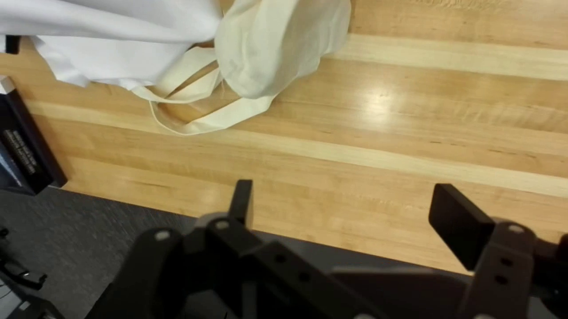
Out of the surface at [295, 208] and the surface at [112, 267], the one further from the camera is the surface at [112, 267].
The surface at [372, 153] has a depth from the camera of 15 inches.
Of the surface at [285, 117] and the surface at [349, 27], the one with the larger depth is the surface at [285, 117].
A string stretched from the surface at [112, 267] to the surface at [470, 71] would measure 127 inches.
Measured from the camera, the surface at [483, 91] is 12 inches away.
